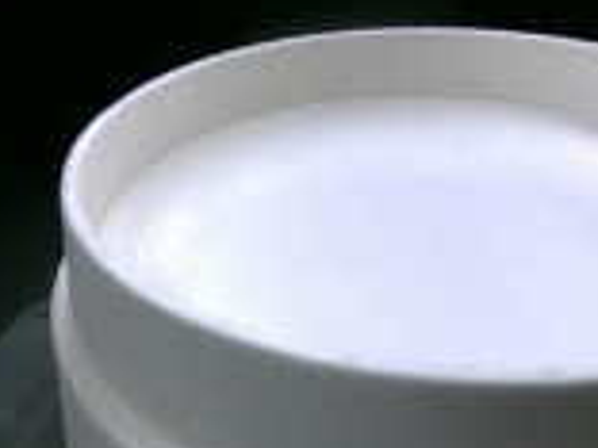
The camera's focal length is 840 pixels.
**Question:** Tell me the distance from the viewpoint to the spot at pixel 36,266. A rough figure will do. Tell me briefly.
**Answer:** The camera is 127cm from the spot at pixel 36,266.

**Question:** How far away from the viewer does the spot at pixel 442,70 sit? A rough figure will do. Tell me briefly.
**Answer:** About 11cm from the camera.

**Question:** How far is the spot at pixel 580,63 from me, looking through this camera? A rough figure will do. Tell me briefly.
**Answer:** Roughly 10cm from the viewpoint.

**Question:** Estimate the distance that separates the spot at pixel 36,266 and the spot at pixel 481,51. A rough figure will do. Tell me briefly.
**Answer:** My estimate is 123cm.

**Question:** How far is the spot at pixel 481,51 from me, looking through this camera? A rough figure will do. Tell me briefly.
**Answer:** It's about 11cm away.

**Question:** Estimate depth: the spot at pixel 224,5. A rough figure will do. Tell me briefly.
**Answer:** 126cm or so.

